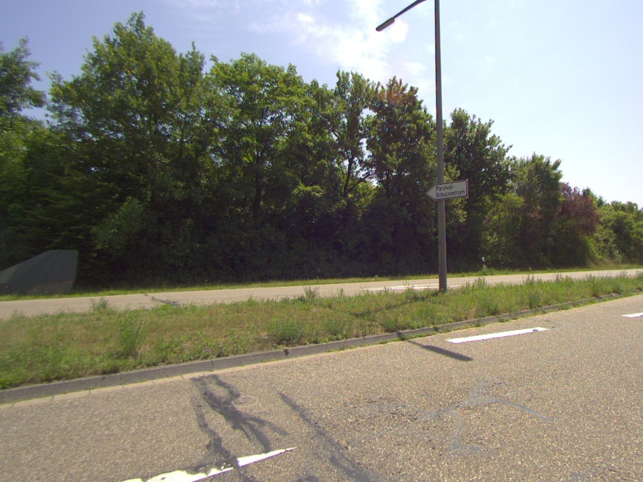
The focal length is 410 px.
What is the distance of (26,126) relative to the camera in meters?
21.3

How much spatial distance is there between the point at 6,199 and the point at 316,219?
15.8 m

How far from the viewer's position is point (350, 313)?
23.2 feet

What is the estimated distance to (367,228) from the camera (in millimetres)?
27906

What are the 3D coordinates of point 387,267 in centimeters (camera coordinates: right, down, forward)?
(440, 170, 2701)

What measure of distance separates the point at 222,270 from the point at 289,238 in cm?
477

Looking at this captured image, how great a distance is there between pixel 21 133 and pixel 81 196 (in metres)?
3.93

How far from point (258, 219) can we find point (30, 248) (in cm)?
1169

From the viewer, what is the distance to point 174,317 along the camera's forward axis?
7.01 meters

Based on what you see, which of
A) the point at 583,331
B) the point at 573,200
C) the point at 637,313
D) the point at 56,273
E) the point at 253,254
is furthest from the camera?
the point at 573,200

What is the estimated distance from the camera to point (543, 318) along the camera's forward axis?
7.95 m

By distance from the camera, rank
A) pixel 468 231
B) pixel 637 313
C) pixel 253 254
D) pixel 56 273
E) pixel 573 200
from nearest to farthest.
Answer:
pixel 637 313 < pixel 56 273 < pixel 253 254 < pixel 468 231 < pixel 573 200

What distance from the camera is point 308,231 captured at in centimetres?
2682

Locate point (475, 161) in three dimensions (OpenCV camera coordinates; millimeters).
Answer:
(12574, -6251, 32466)

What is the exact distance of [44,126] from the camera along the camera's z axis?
63.1 ft

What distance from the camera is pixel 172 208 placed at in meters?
22.8

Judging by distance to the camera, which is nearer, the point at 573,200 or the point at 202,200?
the point at 202,200

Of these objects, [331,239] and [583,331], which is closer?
[583,331]

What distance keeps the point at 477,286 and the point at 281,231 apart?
572 inches

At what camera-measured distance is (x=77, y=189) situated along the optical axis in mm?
19416

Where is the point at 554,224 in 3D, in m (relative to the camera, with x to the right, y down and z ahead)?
(22.75, -1.58, 38.36)

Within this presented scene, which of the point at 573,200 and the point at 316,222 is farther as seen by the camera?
the point at 573,200

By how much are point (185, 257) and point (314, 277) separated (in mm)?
6974
